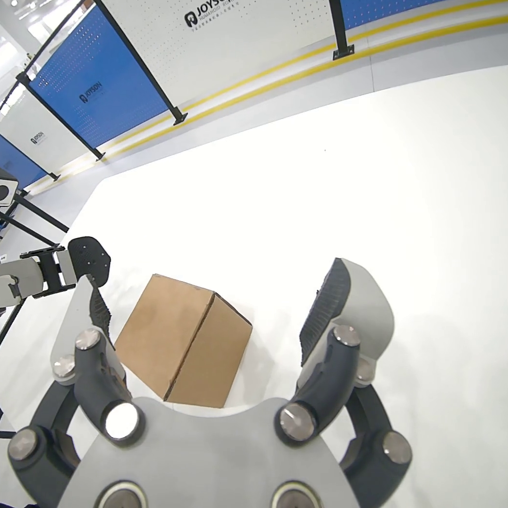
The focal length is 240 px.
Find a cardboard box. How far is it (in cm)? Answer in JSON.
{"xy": [182, 339], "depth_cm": 17.6}
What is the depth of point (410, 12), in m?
1.206
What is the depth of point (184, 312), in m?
0.188
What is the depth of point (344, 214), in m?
0.254
